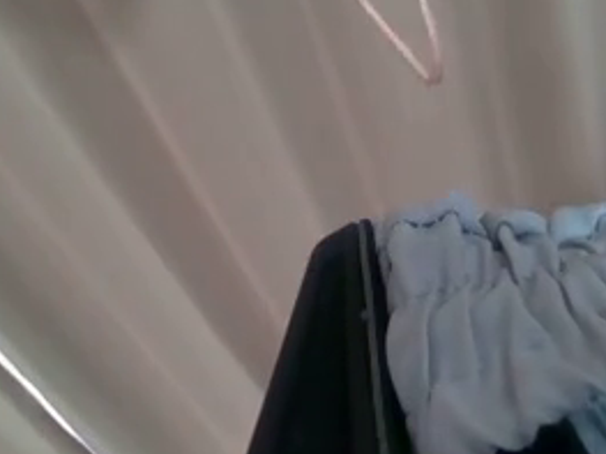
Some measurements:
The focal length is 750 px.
Tell me the distance from the camera to pixel (35,413).
88.0 centimeters
distance from camera to pixel (54,360)?
85.2 centimeters
How far into the scene is pixel (153,291), counting from the camera?
86.5 centimeters
